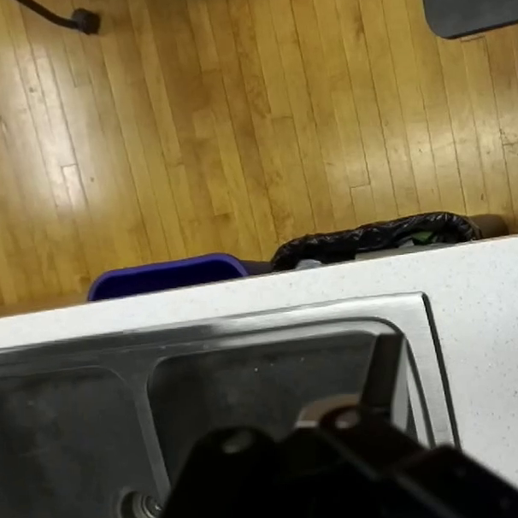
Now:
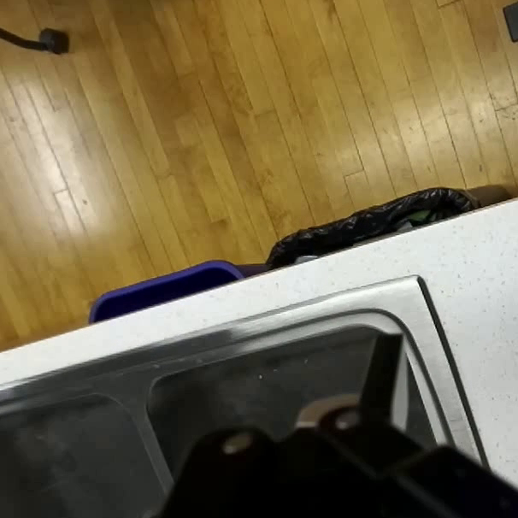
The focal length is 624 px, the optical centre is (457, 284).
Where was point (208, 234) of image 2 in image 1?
[210, 226]
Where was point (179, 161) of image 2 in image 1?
[192, 152]
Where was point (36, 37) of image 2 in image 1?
[68, 15]
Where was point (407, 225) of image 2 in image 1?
[409, 243]
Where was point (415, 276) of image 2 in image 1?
[420, 293]
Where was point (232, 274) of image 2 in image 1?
[236, 269]
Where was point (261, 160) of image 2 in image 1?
[272, 161]
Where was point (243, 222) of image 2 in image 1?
[245, 219]
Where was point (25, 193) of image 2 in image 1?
[33, 163]
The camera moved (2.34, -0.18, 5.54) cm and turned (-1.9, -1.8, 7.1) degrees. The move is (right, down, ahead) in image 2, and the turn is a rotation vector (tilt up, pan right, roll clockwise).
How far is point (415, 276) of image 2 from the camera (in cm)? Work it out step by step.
Same point in image 1: (420, 293)
Lens distortion: small
Corrected for the turn = (420, 293) rotated by (1.9, 1.8, -7.1) degrees = (440, 276)
Parallax in x = 440 - 415 = 25 px
Pixels from centre = 440 - 457 = -17 px
Depth = (focal length * move right - pixels from centre * move ahead) / parallax = (624 * 2.34 - (-17) * 5.54) / 25 = (1460.16 - (-94.18)) / 25 = 1554.34 / 25 = 62.2 cm
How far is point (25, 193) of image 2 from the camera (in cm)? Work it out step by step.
Same point in image 1: (33, 163)
Lens distortion: small
Corrected for the turn = (33, 163) rotated by (1.9, 1.8, -7.1) degrees = (46, 196)
Parallax in x = 46 - 25 = 21 px
Pixels from centre = 46 - 457 = -411 px
Depth = (focal length * move right - pixels from centre * move ahead) / parallax = (624 * 2.34 - (-411) * 5.54) / 21 = (1460.16 - (-2276.94)) / 21 = 3737.1 / 21 = 178.0 cm
